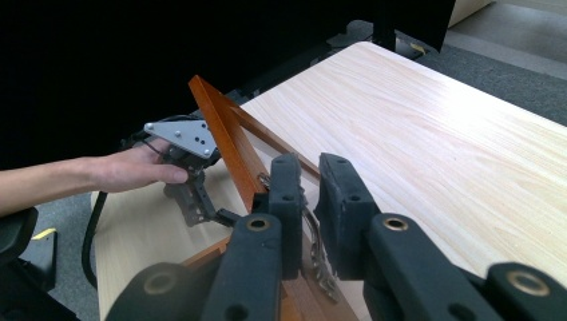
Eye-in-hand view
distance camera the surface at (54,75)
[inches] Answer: 36.5 in
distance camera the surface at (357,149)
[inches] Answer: 16.6 in
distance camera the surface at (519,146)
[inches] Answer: 14.2 in
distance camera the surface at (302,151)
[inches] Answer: 17.5 in
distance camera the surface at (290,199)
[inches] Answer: 3.1 in
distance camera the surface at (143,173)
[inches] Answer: 13.2 in
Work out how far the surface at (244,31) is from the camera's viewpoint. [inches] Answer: 47.6 in
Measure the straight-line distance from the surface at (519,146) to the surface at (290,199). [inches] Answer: 16.0 in
